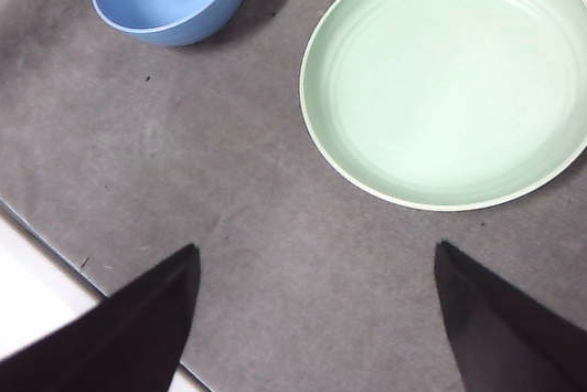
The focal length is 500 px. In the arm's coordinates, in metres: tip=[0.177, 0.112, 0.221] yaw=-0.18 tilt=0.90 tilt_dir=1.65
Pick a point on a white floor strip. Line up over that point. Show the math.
White floor strip: pixel (10, 285)
Spot straight below the gripper: (420, 343)
Gap right in the picture: about -0.305 m
Gap up in the picture: about 0.046 m
Picture right, in the arm's axes = (cos(yaw), sin(yaw)) = (cos(-0.18), sin(-0.18)) = (0.984, -0.179)
Picture up, in the arm's axes = (-sin(yaw), cos(yaw)) = (0.179, 0.984)
Move = gap right * picture right + gap up * picture up = -0.305 * (0.984, -0.179) + 0.046 * (0.179, 0.984) = (-0.292, 0.100) m
New position = tip + move = (0.177, 0.112) + (-0.292, 0.100) = (-0.115, 0.212) m
Distance to move = sqrt((-0.292)^2 + 0.100^2) = 0.309 m
Lined up before moving (within 0.02 m)? 0.309 >= 0.02, so no
